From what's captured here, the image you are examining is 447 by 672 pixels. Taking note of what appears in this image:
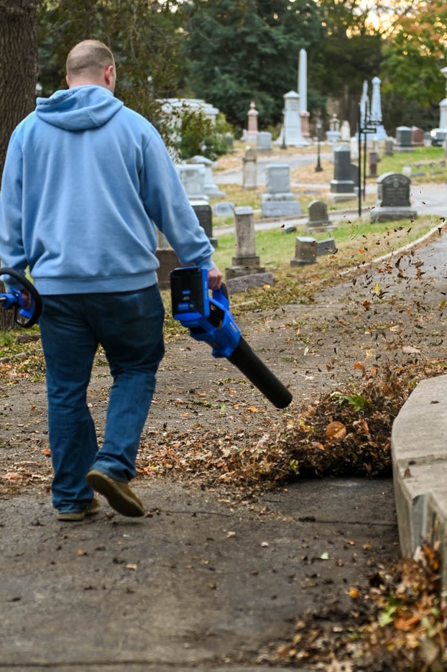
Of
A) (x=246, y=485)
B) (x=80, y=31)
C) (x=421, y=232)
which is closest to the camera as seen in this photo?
(x=246, y=485)

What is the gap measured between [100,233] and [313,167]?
4029 centimetres

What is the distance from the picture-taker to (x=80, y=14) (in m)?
14.4

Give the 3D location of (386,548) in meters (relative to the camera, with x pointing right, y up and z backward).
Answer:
(0.67, -0.87, -4.90)

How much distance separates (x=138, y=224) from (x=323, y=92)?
215ft

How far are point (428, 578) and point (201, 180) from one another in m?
28.6

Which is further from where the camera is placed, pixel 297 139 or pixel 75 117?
pixel 297 139

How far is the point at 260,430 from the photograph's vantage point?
23.3 ft

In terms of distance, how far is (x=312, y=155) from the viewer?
2011 inches

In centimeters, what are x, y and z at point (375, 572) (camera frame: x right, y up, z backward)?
(58, -91, -456)

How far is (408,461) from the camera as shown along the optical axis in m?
4.73

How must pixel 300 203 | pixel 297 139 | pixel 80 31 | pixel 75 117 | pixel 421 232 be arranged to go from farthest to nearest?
pixel 297 139 → pixel 300 203 → pixel 421 232 → pixel 80 31 → pixel 75 117

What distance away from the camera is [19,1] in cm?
1322

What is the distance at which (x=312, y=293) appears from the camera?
1421 centimetres

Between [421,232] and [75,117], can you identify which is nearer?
[75,117]

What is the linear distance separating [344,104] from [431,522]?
228ft

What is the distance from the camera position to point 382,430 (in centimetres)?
614

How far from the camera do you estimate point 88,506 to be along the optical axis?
17.3 ft

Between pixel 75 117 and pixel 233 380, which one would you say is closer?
pixel 75 117

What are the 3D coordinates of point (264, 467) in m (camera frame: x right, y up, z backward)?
(0.21, -0.66, -5.98)

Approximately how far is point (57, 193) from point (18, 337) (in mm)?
8421

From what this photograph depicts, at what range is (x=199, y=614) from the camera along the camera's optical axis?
165 inches

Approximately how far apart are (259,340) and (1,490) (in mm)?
5201
